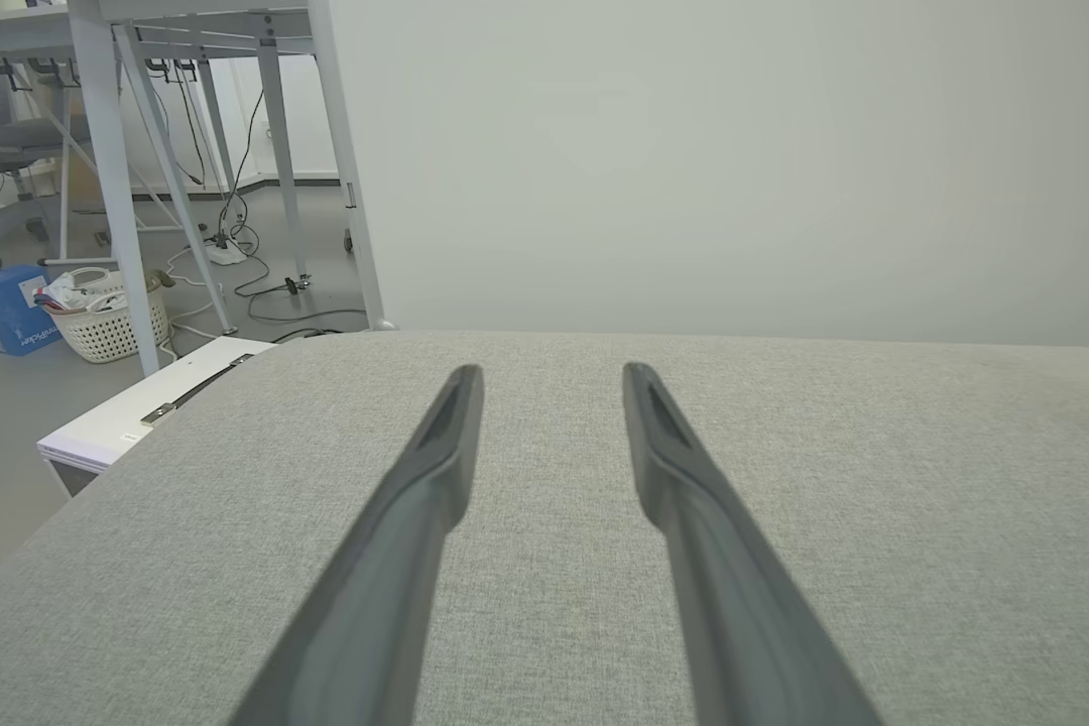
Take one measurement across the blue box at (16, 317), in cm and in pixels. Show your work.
Real span ≈ 22.6 cm
Edge pixels: (1, 269), (28, 352)
Apparent span = √((28 - 1)² + (352 - 269)²) = 87 px
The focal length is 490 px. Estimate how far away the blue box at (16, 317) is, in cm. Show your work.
Depth = focal length × real span / apparent span = 490 × 22.6 / 87 = 127.3 cm
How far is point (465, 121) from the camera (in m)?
0.62
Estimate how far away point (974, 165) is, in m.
0.55
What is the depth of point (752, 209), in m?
0.61
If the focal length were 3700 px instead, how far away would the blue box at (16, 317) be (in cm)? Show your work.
Depth = focal length × real span / apparent span = 3700 × 22.6 / 87 = 961.1 cm
